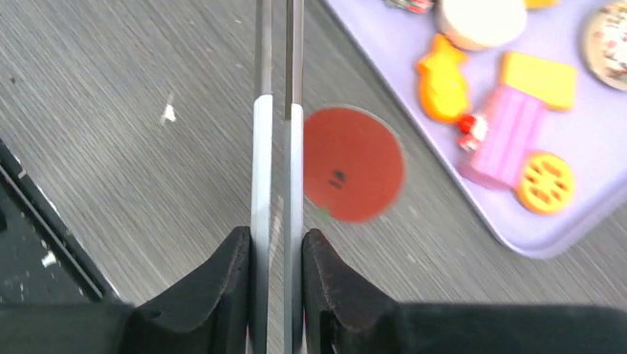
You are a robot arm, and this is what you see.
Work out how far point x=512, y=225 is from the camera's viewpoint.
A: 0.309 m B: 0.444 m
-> A
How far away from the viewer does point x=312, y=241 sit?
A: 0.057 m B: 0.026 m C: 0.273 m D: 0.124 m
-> D
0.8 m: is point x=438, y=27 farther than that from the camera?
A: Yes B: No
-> B
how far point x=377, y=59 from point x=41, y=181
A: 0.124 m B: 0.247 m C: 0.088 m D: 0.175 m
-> B
